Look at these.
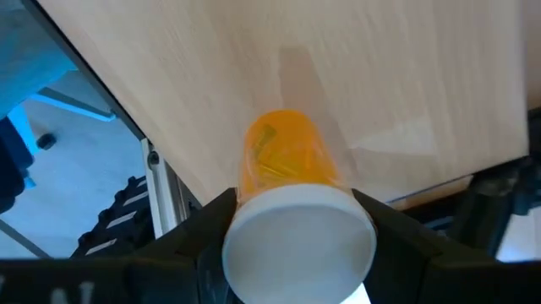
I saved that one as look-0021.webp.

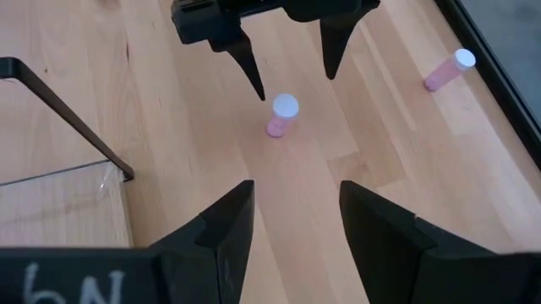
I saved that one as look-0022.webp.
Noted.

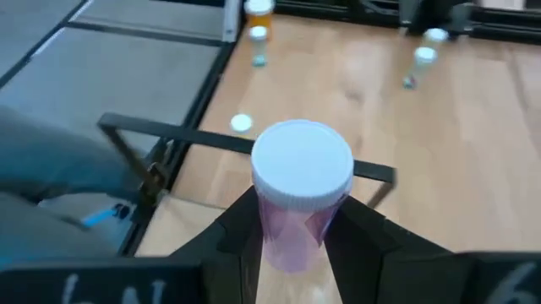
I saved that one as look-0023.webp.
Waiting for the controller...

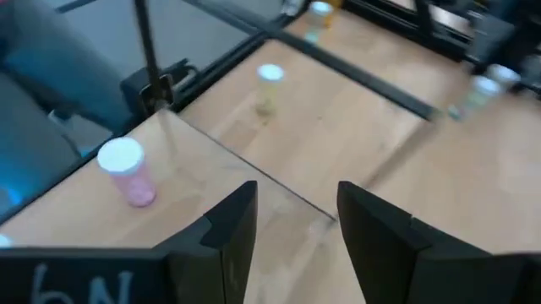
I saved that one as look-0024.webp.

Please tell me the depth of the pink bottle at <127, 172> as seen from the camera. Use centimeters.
~17.2 cm
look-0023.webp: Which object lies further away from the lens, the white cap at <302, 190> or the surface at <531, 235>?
the surface at <531, 235>
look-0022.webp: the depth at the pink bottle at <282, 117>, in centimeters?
~27.5 cm
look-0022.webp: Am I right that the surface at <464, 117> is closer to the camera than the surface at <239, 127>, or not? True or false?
false
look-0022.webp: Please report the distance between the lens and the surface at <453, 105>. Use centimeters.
~38.5 cm
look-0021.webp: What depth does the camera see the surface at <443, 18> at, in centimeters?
~12.0 cm
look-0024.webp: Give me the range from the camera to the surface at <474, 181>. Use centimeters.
~34.4 cm
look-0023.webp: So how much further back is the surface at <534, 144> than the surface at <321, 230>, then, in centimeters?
~29.6 cm
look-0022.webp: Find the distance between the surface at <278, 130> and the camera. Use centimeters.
~30.9 cm
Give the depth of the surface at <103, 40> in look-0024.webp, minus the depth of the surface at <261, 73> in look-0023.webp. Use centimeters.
104.0 cm
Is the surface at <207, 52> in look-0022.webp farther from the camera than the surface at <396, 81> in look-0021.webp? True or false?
true
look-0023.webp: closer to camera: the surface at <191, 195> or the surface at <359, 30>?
the surface at <191, 195>
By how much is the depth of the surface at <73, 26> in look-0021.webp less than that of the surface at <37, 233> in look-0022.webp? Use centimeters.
8.8 cm
